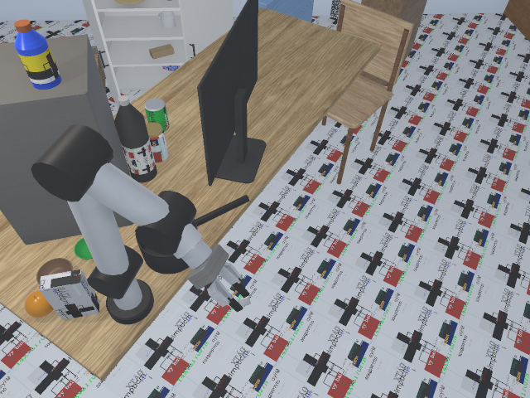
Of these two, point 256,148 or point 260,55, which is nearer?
point 256,148

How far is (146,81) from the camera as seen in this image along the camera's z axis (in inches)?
123.76

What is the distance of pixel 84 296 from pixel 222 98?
623 millimetres

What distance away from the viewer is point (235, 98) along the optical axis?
1.288 m

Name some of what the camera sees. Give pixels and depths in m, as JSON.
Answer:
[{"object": "bottle", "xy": [135, 141], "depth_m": 1.296}]

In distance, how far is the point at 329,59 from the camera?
194.8 cm

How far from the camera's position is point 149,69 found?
324.7cm

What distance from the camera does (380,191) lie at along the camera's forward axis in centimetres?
252.1

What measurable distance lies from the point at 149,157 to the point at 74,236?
0.332 metres

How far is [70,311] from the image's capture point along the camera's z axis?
109.1 centimetres

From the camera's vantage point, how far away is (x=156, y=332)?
1.936m

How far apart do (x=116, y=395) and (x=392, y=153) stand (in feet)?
6.725

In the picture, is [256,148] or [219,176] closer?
[219,176]

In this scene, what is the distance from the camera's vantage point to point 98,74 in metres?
1.166

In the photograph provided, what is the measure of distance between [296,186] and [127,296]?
5.261ft

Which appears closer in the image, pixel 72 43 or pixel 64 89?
pixel 64 89

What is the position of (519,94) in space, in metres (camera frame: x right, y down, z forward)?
(1.902, -0.782, 3.179)

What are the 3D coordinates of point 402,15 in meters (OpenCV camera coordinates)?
(0.883, -1.174, 2.725)
